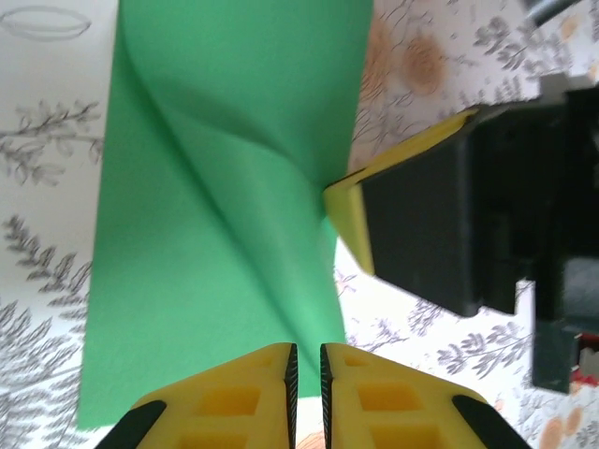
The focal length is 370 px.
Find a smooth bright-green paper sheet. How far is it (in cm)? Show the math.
Location: (234, 94)
Edge pixels: (100, 203), (326, 222)
Span in the image = √((326 − 100)² + (222 − 203)²) = 227 px
Physical span ≈ 8.7 cm
Distance = focal length × physical span ÷ span in the image = 370 × 8.7 ÷ 227 = 14.2 cm
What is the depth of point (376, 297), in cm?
18.3
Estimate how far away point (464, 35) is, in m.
0.19
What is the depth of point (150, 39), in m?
0.12
